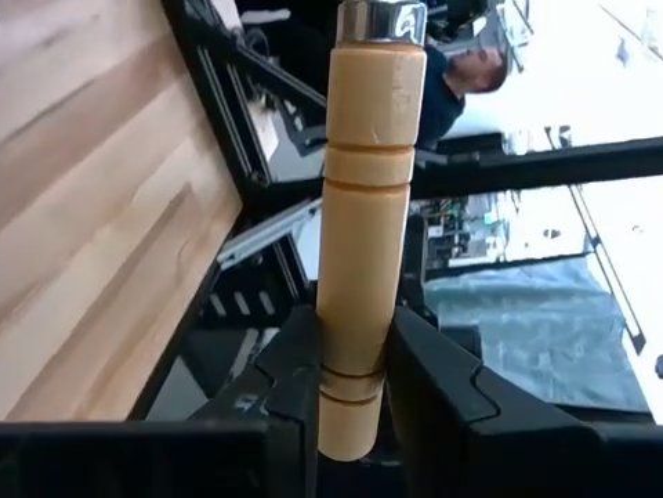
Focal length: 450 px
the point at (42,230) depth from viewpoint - 299 millimeters
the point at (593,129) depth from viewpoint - 4048 millimeters
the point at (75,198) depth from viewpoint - 329 millimeters
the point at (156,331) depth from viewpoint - 410 millimeters
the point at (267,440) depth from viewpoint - 35 millimeters
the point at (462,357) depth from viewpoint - 77 millimeters
